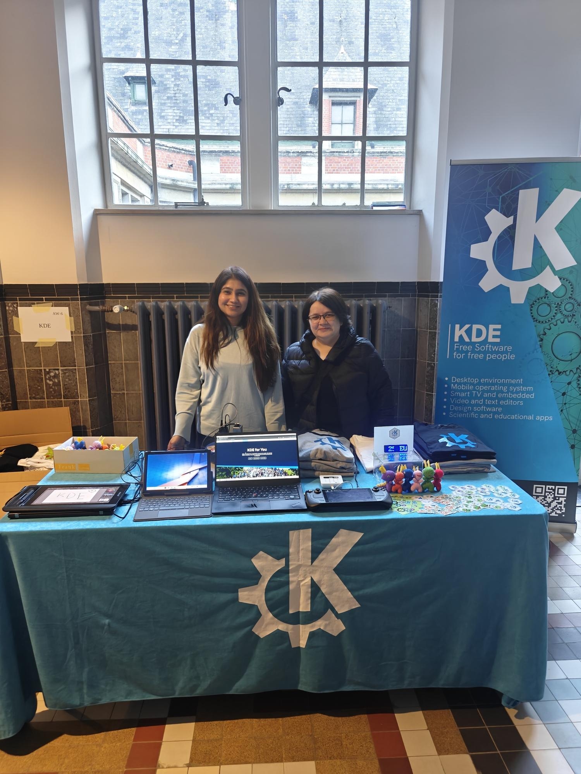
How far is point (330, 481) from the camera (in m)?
1.78
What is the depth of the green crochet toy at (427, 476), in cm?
179.1
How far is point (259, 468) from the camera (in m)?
1.83
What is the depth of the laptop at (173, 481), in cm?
177.2
